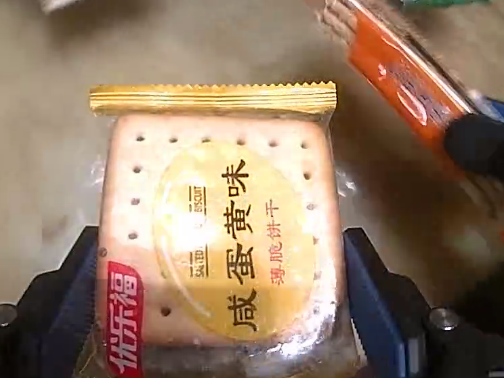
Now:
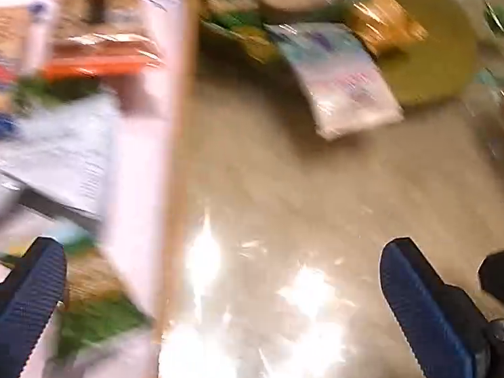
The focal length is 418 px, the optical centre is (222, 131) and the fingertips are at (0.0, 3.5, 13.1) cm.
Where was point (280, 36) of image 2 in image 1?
out of view
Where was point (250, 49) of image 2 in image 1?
out of view
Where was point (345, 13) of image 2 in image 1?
out of view
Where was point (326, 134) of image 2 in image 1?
[47, 2]
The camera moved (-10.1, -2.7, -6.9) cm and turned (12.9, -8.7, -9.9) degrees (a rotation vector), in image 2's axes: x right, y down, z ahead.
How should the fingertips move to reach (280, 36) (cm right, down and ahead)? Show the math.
In image 1: out of view, so can't triangulate
Depth by eye: about 27.9 cm
Right of the camera: about 4.0 cm
Down from the camera: about -6.5 cm
From the fingertips = (right, down, depth) - fingertips = (4.0, -6.5, 27.9) - (0.0, 3.5, 13.1) = (4.0, -10.0, 14.8) cm
If I closed now, would that point be between the fingertips? no
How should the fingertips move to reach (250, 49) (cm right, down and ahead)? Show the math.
In image 1: out of view, so can't triangulate
Depth by eye: about 30.4 cm
Right of the camera: about 2.1 cm
Down from the camera: about -6.1 cm
From the fingertips = (right, down, depth) - fingertips = (2.1, -6.1, 30.4) - (0.0, 3.5, 13.1) = (2.1, -9.6, 17.3) cm
If I closed now, would that point be between the fingertips? no
